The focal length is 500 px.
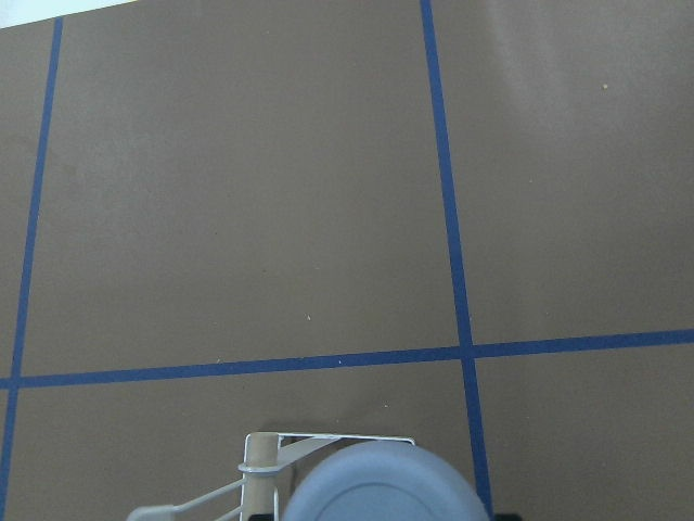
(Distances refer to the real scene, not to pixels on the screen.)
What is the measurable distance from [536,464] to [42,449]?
0.41 m

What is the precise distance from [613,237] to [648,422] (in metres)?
0.14

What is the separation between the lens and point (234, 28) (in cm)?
51.0

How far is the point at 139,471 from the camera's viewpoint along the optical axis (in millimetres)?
416

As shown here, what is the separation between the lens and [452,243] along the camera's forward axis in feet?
1.36

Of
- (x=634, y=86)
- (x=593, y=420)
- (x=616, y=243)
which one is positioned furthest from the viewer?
(x=634, y=86)

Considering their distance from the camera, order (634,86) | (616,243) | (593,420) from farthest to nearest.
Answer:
(634,86) → (616,243) → (593,420)

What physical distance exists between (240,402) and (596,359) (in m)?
0.28

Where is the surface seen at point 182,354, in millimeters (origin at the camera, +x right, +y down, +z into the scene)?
(-142, 79, 435)

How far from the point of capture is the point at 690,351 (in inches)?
14.36

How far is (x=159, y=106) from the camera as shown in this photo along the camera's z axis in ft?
1.65

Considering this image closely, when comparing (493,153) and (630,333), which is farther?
(493,153)

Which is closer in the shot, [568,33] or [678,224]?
[678,224]

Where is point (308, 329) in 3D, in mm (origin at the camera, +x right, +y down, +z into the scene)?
(-32, 56, 420)

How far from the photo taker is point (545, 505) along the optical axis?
357 millimetres

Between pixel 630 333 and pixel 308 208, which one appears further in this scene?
pixel 308 208

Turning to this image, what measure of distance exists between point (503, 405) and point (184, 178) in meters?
0.34

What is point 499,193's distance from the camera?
419mm

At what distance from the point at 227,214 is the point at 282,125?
0.10 m

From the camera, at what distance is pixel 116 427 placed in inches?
16.89

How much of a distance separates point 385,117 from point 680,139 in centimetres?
24.1

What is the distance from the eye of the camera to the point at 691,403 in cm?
35.7

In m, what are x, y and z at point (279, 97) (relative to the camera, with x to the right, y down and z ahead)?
(-0.065, -0.158, 0.481)
